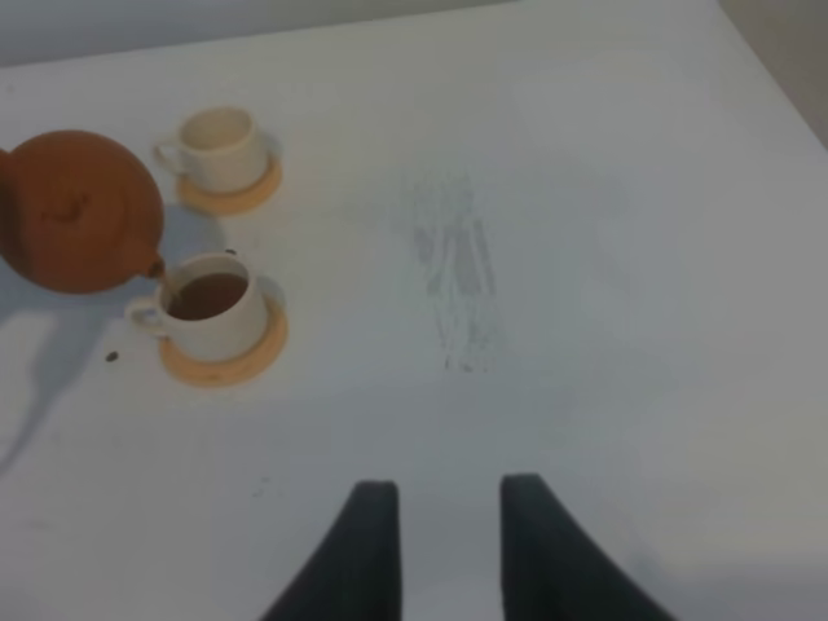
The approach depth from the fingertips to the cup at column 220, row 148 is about 15 inches.
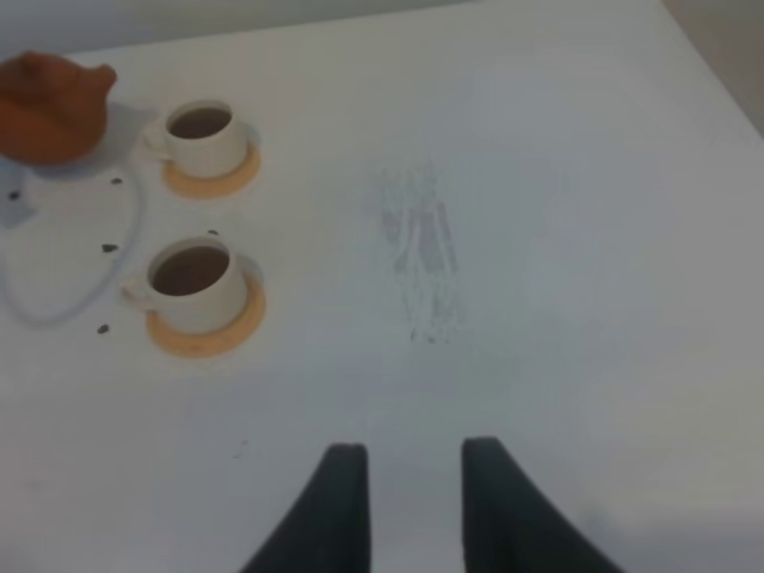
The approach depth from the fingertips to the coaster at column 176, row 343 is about 11 inches.
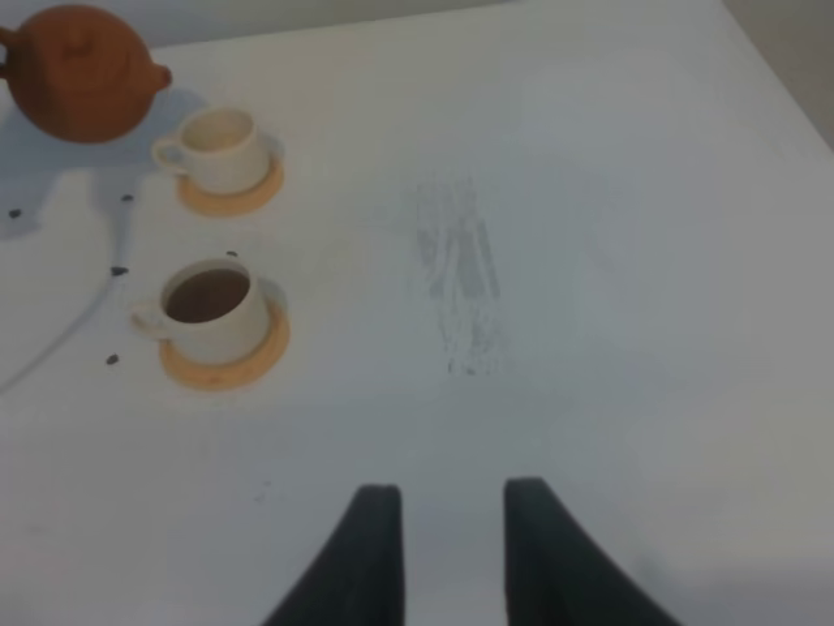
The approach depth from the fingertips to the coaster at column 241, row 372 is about 11 inches.
